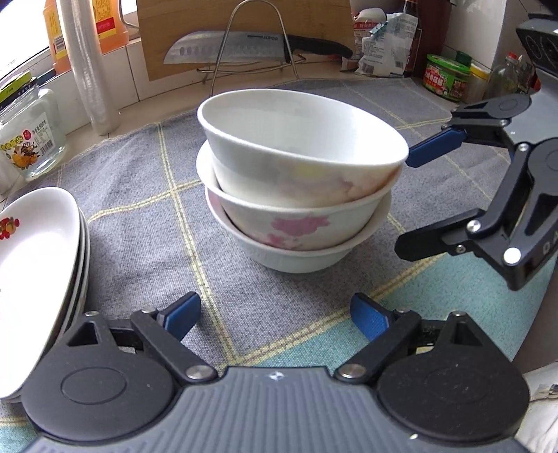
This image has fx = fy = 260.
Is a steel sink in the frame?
nope

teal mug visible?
nope

Estimate the distance from the camera to the surface at (119, 358). (Unit: millimetres) No need to be exact.
about 56mm

